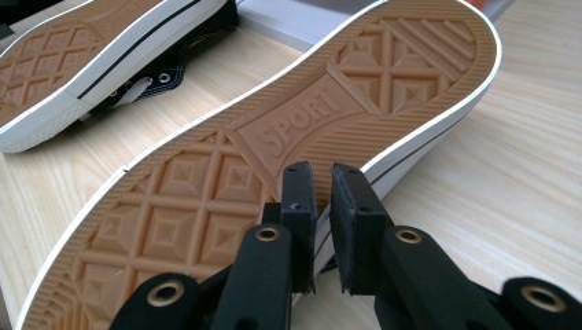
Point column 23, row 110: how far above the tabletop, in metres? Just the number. 0.043
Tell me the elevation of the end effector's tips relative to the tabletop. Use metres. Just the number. 0.064
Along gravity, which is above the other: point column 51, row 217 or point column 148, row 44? point column 148, row 44
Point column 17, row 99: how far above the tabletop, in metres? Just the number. 0.045
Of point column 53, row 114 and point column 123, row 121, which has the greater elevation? point column 53, row 114
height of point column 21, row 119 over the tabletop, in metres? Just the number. 0.040
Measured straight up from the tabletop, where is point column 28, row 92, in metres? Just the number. 0.048
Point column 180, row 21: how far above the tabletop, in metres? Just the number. 0.051
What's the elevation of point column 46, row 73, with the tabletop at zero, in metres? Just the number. 0.053
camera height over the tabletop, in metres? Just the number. 0.159
